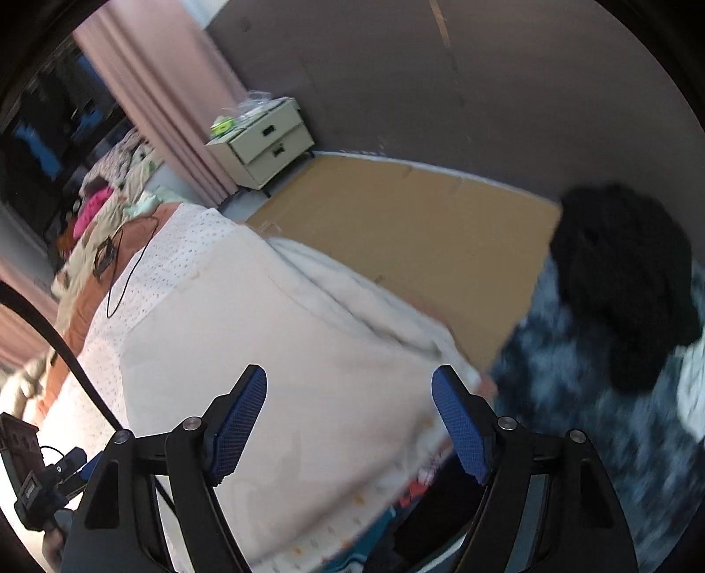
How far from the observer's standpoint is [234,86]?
111.7cm

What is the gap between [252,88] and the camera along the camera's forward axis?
1.206m

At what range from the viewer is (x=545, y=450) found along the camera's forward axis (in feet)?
0.221

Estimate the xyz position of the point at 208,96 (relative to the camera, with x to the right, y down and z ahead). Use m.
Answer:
(-0.734, -1.087, 1.066)

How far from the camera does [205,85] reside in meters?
1.019

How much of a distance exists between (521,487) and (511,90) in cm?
99.0

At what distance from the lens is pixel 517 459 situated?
6.7 cm

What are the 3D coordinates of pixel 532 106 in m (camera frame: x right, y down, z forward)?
(0.590, -0.598, 0.551)

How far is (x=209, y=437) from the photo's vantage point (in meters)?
0.067

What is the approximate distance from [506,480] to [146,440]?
11.4cm

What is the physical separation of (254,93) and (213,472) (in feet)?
5.705

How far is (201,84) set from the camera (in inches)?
39.27

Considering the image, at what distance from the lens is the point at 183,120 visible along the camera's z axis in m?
1.054

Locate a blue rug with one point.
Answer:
[573,396]

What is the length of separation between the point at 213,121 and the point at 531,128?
1491mm
